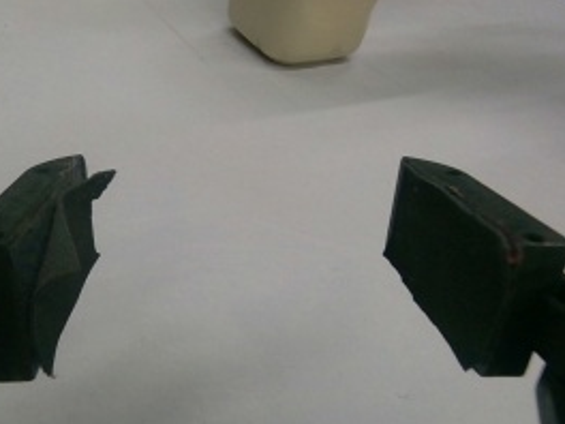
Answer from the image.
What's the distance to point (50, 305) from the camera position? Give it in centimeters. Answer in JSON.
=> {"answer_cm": 7.9}
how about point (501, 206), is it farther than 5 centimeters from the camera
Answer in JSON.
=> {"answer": true}
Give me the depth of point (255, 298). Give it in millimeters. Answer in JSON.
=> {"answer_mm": 177}
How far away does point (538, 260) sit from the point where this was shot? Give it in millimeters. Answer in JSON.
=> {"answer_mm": 81}
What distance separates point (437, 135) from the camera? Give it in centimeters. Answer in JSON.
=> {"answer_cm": 30.1}
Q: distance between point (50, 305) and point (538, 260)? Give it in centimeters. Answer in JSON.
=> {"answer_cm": 8.4}
